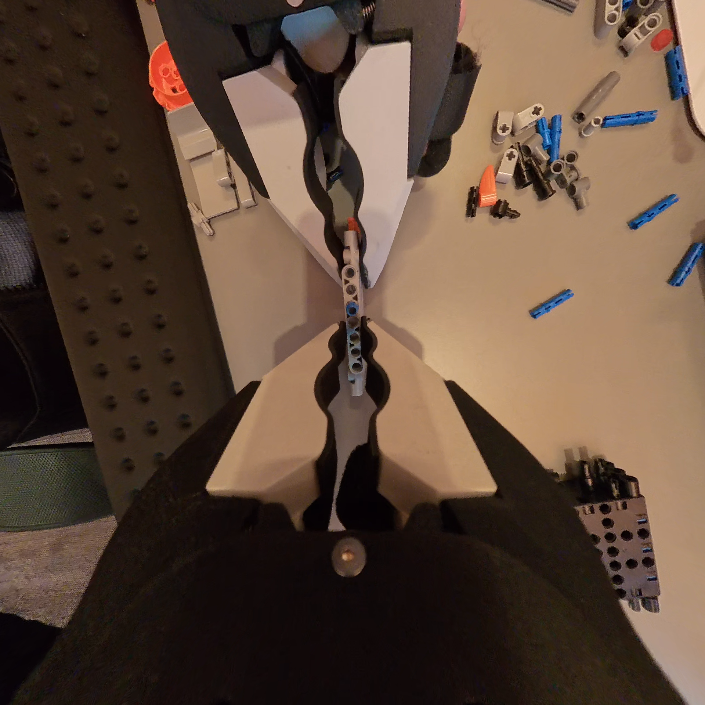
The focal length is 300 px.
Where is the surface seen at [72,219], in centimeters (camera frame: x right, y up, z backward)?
(-17.2, 8.2, -18.2)

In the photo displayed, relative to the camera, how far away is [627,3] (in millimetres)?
153

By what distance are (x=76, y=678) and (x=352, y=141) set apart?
0.147 m

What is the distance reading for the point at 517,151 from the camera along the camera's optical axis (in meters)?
0.164

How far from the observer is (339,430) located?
0.644 feet

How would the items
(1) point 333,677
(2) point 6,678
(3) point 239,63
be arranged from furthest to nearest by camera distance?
(2) point 6,678, (3) point 239,63, (1) point 333,677

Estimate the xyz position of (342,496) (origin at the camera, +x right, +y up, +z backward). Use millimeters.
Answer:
(-7, -96, -198)

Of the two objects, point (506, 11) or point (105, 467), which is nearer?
point (506, 11)

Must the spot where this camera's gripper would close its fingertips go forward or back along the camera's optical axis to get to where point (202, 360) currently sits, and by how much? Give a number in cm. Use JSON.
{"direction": "forward", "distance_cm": 3.5}

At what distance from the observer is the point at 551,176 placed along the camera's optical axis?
0.164m

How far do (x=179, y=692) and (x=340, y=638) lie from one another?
2.0 centimetres

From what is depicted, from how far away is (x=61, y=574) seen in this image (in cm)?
111.1

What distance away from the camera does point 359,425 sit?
0.194 meters

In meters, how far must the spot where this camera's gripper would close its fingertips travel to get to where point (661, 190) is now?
0.184

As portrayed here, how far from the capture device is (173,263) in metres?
0.183

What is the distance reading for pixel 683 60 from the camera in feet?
0.499

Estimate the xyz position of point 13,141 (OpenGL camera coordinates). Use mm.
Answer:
(-208, 129, -181)

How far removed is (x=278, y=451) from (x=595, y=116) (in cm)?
23.3

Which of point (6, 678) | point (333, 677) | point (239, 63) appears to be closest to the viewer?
point (333, 677)

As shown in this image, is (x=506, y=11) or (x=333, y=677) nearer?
(x=333, y=677)

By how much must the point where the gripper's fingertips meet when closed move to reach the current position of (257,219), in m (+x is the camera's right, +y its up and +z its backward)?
(-0.061, 0.070, -0.037)

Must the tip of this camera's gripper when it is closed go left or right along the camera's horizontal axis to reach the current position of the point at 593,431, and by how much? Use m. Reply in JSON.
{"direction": "right", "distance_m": 0.144}

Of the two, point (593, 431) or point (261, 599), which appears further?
point (593, 431)

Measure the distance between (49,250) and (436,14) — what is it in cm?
23.9

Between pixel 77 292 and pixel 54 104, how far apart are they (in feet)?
0.363

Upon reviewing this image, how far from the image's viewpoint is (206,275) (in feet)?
0.646

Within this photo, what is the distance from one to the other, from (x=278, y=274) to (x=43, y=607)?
179.9 cm
